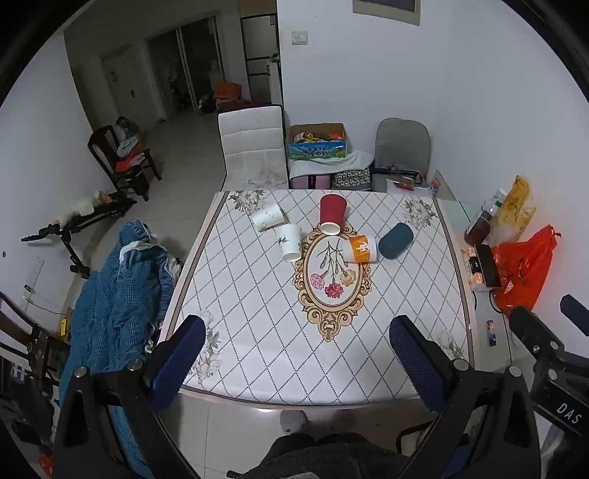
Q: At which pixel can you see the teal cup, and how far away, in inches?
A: (395, 240), 24.1 inches
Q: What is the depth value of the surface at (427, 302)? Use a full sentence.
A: The camera is separated from the surface at (427, 302) by 21.8 inches.
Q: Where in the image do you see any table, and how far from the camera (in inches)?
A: (257, 331), 21.2 inches
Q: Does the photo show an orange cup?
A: yes
